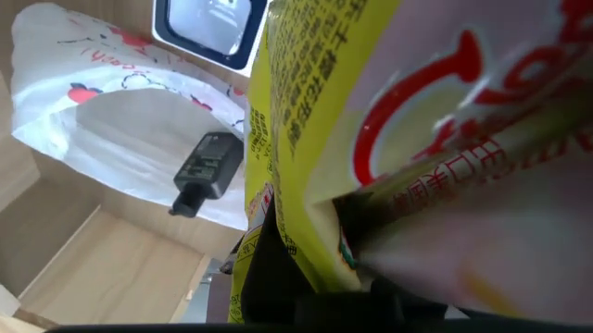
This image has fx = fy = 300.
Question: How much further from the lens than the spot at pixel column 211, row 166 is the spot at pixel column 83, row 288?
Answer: With the spot at pixel column 211, row 166 set to zero depth, the spot at pixel column 83, row 288 sits at 24.0 cm.

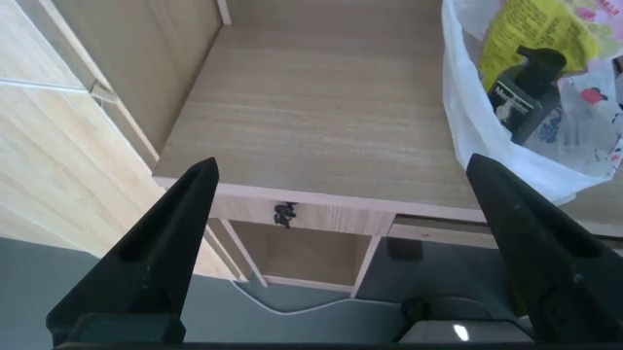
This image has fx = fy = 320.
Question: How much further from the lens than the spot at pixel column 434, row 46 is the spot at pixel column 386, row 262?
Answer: With the spot at pixel column 434, row 46 set to zero depth, the spot at pixel column 386, row 262 sits at 52.4 cm.

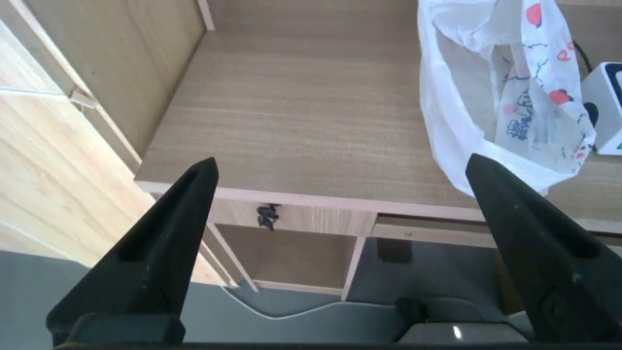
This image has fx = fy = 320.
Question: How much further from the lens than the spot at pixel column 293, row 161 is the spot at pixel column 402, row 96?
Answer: With the spot at pixel column 293, row 161 set to zero depth, the spot at pixel column 402, row 96 sits at 6.8 cm.

